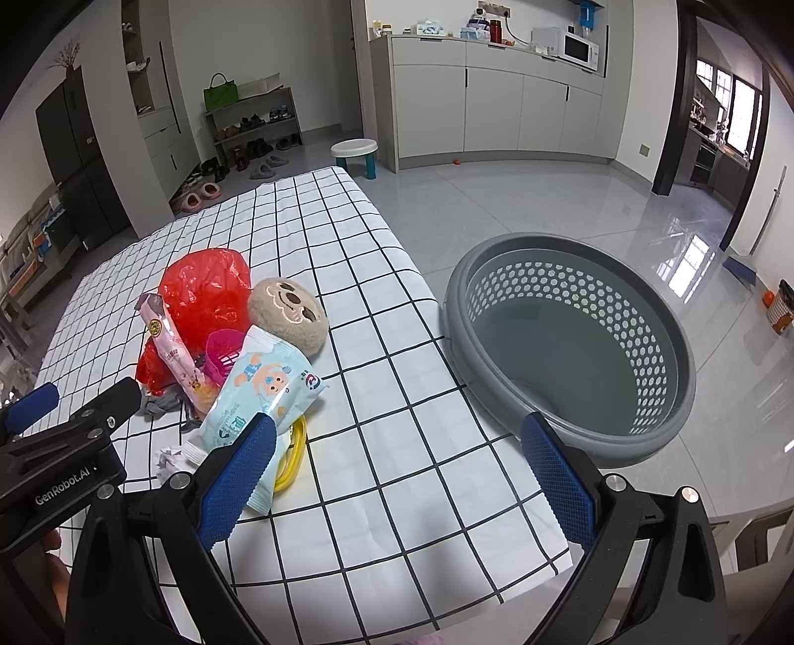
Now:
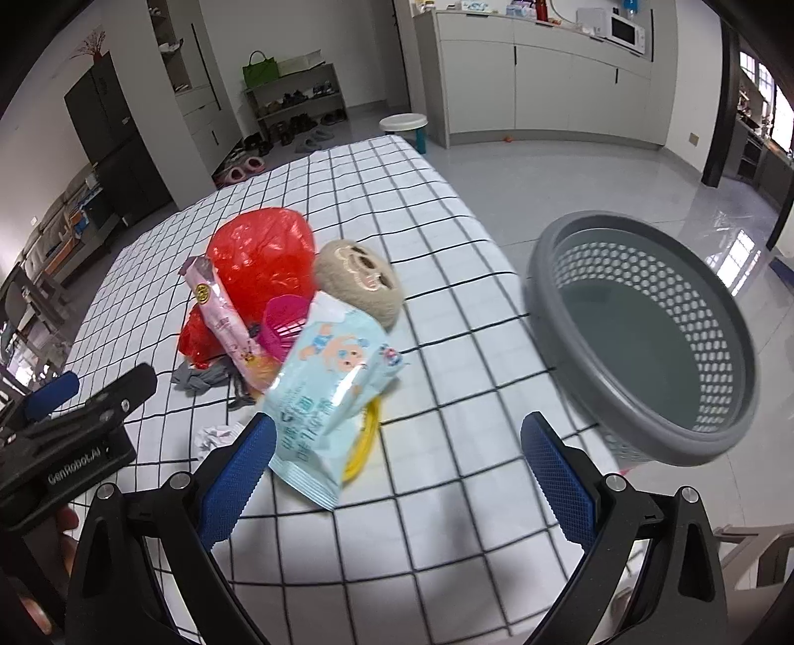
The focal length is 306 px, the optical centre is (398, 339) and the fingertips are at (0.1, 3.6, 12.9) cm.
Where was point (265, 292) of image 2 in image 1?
[209, 326]
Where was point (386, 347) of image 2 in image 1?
[307, 373]
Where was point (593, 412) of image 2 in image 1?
[504, 423]
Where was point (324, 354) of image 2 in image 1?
[253, 380]
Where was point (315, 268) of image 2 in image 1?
[249, 304]
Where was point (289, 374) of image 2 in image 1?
[225, 398]
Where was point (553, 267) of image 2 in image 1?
[473, 290]
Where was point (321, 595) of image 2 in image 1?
[267, 593]
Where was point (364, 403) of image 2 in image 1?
[290, 422]
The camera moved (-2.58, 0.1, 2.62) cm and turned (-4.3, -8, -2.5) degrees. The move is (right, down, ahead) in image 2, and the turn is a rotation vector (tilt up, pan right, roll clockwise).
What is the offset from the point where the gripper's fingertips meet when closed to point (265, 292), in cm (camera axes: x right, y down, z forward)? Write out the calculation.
In image 1: (209, 326)
Lens distortion: too large to triangulate
Depth ≈ 22.2 cm
Right of the camera ≈ -10.5 cm
Down from the camera ≈ -3.6 cm
From the fingertips = (right, down, depth) - fingertips = (-10.5, -3.6, 22.2) - (0.1, 3.6, 12.9) = (-10.6, -7.2, 9.3) cm
Between the fingers? no
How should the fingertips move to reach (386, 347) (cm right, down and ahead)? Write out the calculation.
In image 1: (307, 373)
Lens distortion: too large to triangulate
Depth ≈ 17.3 cm
Right of the camera = (x - centre x) * depth / focal length = (386 - 398) * 17.3 / 306 = -0.7 cm
Down from the camera = (y - centre y) * depth / focal length = (347 - 339) * 17.3 / 306 = 0.5 cm
From the fingertips = (right, down, depth) - fingertips = (-0.7, 0.5, 17.3) - (0.1, 3.6, 12.9) = (-0.8, -3.1, 4.4) cm
Between the fingers? no
